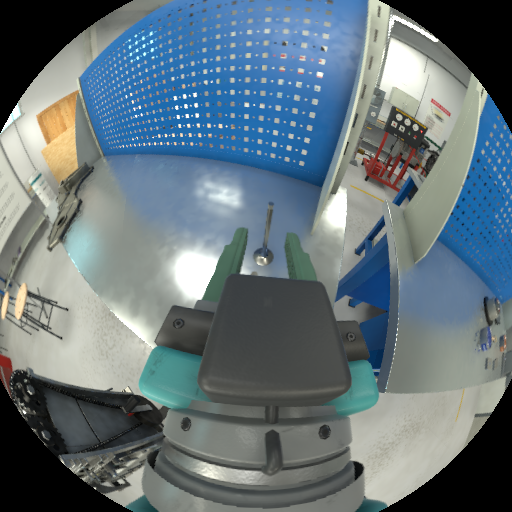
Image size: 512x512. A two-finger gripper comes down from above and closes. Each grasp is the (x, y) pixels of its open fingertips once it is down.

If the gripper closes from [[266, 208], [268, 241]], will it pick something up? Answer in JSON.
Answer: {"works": true}

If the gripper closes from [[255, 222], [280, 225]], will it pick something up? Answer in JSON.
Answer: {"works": true}

